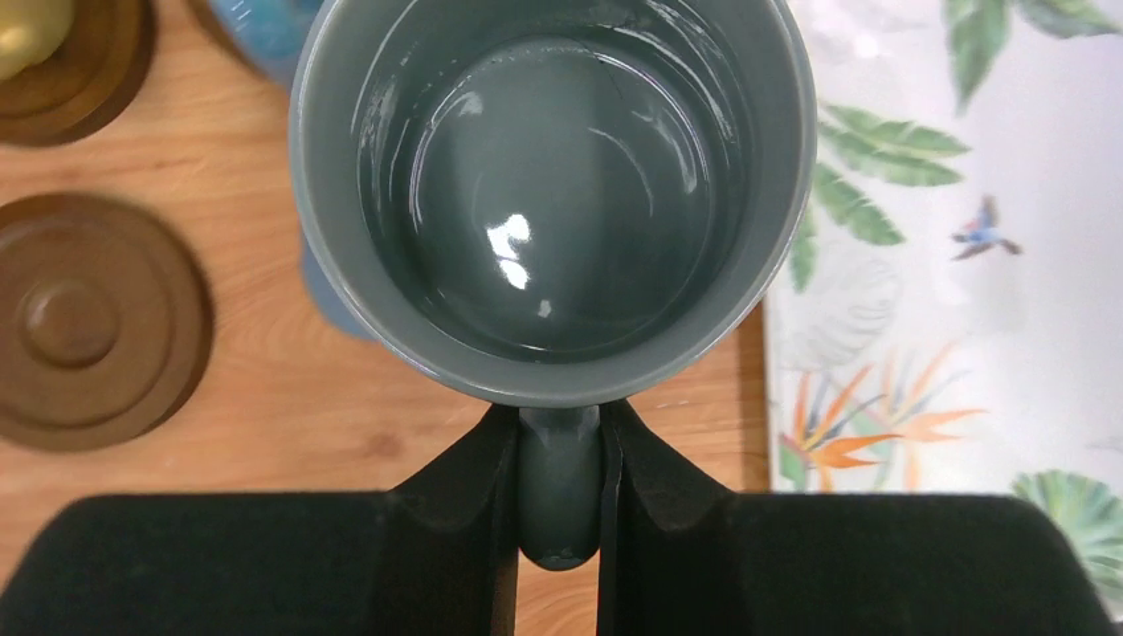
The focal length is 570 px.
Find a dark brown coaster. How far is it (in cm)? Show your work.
Pixel: (106, 323)
Edges: (106, 199), (106, 444)
Span in the image = 444 − 199 = 245 px
Real span ≈ 10.4 cm
Distance = focal length × real span / span in the image = 570 × 10.4 / 245 = 24.2 cm
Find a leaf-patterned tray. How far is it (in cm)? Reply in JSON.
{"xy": [946, 304], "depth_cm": 26.2}
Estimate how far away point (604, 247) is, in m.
0.131
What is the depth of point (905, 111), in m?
0.261
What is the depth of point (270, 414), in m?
0.252
